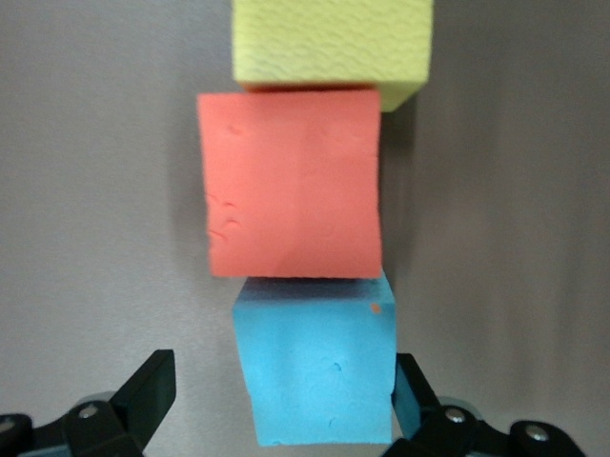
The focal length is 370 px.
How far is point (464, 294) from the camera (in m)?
0.207
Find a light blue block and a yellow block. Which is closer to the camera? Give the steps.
Light blue block: pixel (316, 338), depth ≈ 13.5 cm
Yellow block: pixel (291, 43), depth ≈ 11.0 cm
Compare the depths: 11.0 < 13.5
Answer: yellow block
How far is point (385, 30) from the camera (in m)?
0.109
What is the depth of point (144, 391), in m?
0.122
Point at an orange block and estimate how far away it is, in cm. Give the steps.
Pixel: (291, 161)
Opposite edges: (289, 92), (290, 276)
Size in the image = sqrt((290 - 289)^2 + (276 - 92)^2) = 184 px
Physical size ≈ 6.0 cm
Distance from the camera = focal length * physical size / size in the image = 370 * 6.0 / 184 = 12.1 cm
